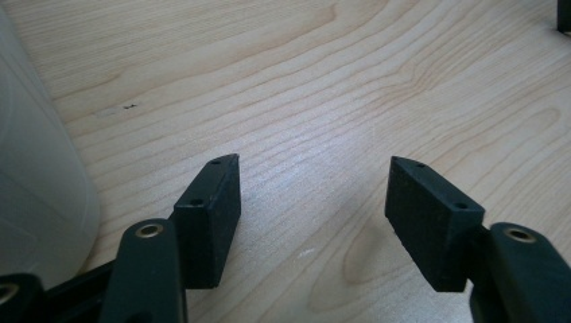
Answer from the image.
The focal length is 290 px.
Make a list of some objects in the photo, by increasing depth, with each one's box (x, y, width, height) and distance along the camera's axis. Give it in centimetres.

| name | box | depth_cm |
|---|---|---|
| black object | [385, 157, 186, 166] | 6.2 |
| black object | [0, 155, 241, 168] | 6.4 |
| translucent white plastic container | [0, 8, 100, 280] | 7.0 |

